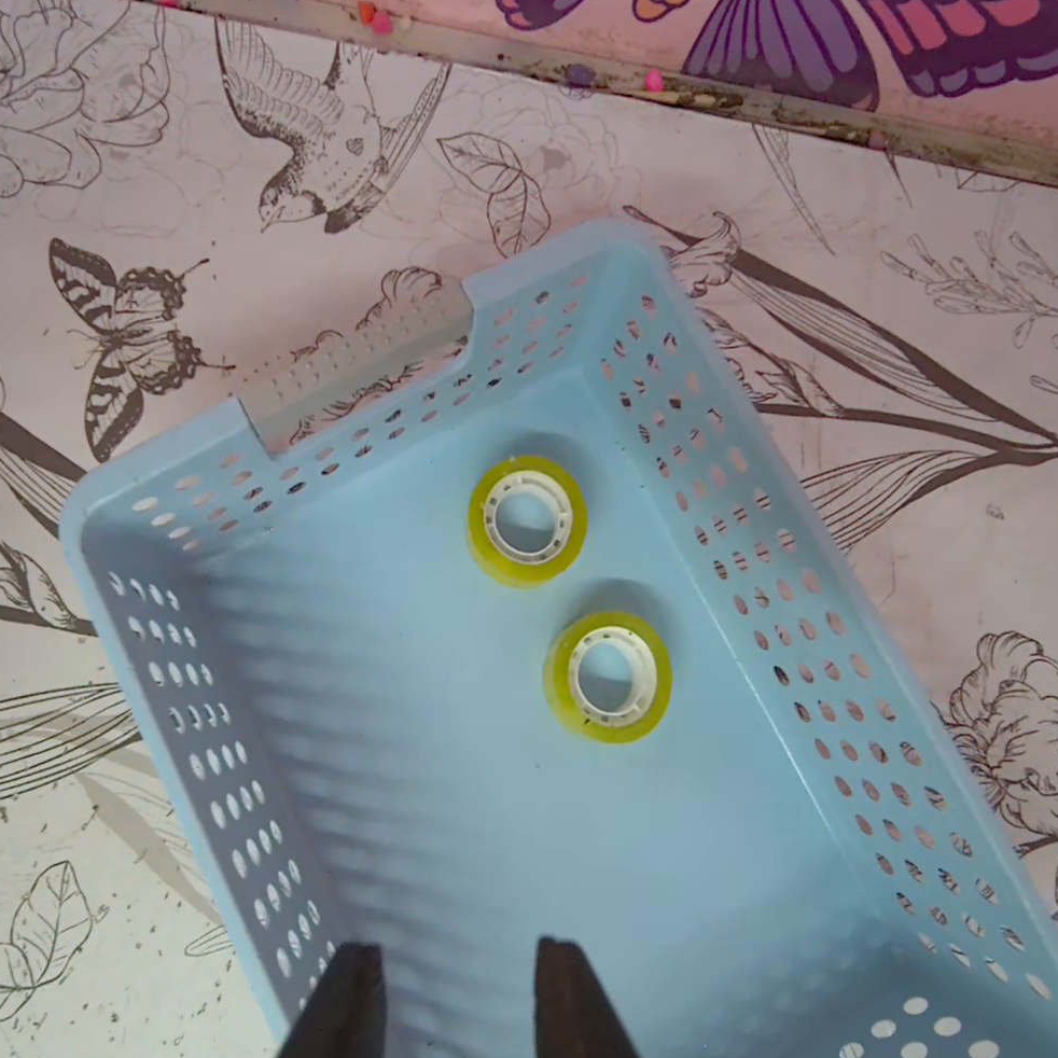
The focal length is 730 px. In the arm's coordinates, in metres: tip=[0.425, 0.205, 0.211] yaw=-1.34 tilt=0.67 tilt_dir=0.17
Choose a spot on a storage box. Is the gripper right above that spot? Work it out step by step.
Storage box: at (448, 836)
Spot straight below the gripper: (437, 824)
Gap right in the picture: about 0.005 m
Gap up in the picture: about -0.005 m
Picture right, in the arm's axes = (cos(yaw), sin(yaw)) = (cos(-1.34), sin(-1.34)) = (0.229, -0.973)
Picture up, in the arm's axes = (-sin(yaw), cos(yaw)) = (0.973, 0.229)
Move = gap right * picture right + gap up * picture up = 0.005 * (0.229, -0.973) + (-0.005) * (0.973, 0.229) = (-0.004, -0.006) m
New position = tip + move = (0.425, 0.205) + (-0.004, -0.006) = (0.421, 0.199) m
Length of the move = sqrt((-0.004)^2 + (-0.006)^2) = 0.007 m
Lined up (within 0.02 m)? 0.007 < 0.02, so yes
